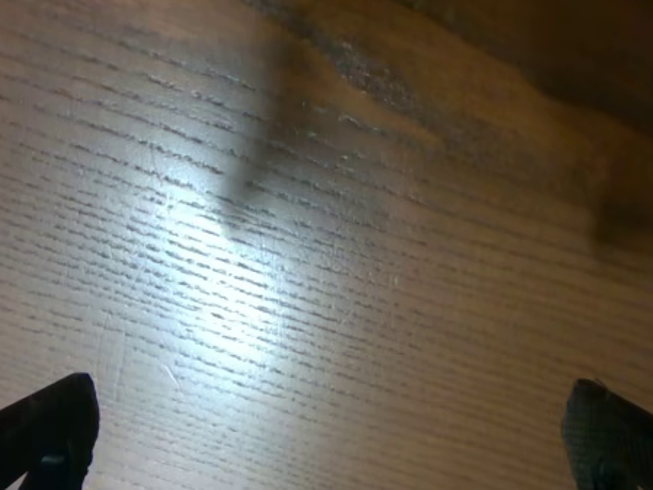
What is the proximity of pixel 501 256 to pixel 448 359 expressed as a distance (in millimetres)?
37

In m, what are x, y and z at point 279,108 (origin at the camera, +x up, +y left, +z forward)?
(0.033, 0.011, 0.114)

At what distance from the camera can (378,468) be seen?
0.545ft

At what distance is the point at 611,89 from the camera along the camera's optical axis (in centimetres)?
10.6

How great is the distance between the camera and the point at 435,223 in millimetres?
124

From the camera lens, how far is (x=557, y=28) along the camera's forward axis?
102 millimetres

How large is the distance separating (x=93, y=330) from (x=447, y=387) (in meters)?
0.11

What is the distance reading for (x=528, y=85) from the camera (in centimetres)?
10.7

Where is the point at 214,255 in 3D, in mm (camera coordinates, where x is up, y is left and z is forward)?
(-3, 32, 134)

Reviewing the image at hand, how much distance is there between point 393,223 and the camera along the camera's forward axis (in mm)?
125

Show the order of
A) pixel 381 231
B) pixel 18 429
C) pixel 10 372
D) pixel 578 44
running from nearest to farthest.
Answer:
pixel 18 429 < pixel 578 44 < pixel 381 231 < pixel 10 372

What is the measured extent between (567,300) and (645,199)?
33 mm

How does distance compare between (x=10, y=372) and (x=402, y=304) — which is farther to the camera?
(x=10, y=372)

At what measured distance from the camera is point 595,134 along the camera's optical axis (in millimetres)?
111

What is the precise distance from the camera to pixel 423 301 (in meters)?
0.14

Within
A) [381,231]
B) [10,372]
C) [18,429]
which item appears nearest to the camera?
[18,429]

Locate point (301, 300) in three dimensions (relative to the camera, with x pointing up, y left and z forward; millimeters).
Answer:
(-16, 7, 138)

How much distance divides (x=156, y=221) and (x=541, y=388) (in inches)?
4.93

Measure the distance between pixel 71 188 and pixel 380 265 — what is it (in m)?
0.09

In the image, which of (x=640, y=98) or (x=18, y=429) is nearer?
(x=18, y=429)

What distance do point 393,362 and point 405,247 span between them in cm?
4.0

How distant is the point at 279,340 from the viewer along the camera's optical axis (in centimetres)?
14.5

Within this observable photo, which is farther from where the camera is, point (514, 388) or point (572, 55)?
point (514, 388)
